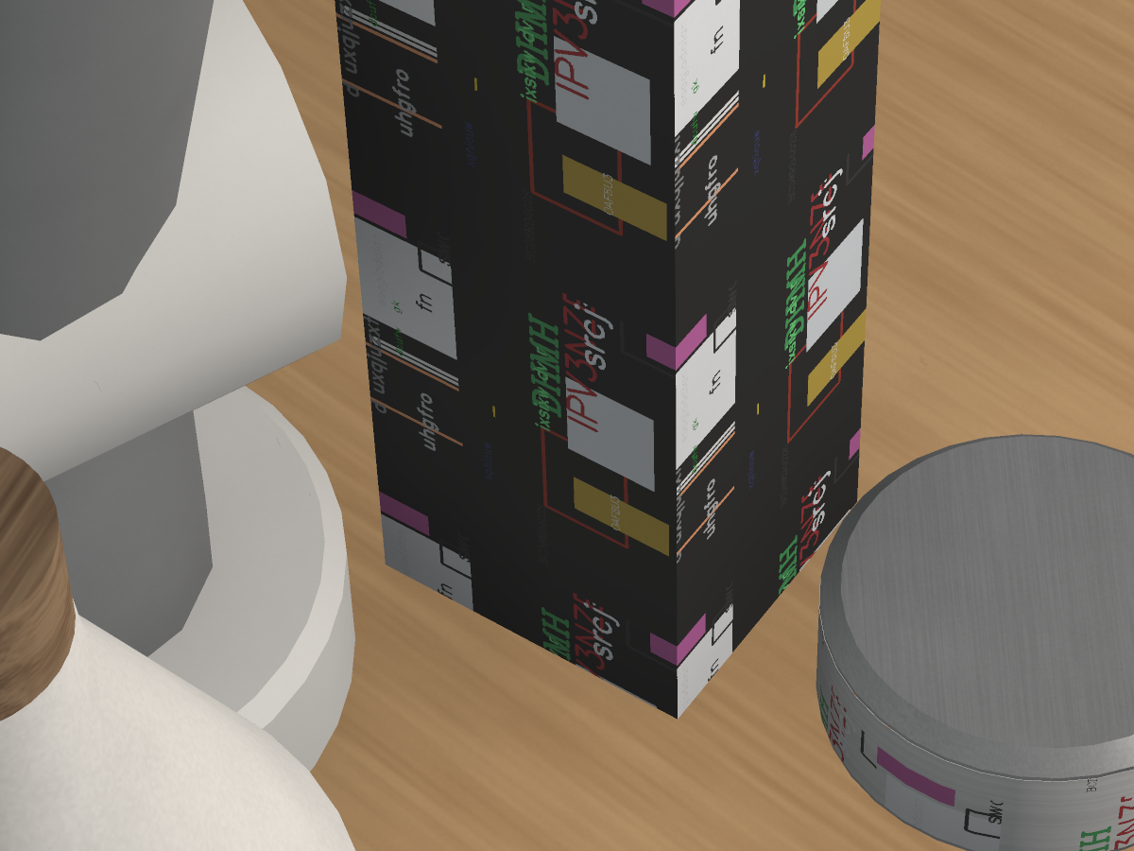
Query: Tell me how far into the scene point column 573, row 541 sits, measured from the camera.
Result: ~0.788 m
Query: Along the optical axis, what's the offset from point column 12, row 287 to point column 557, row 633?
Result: ~0.147 m
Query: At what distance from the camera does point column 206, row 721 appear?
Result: ~0.484 m
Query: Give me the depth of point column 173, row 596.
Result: ~0.774 m
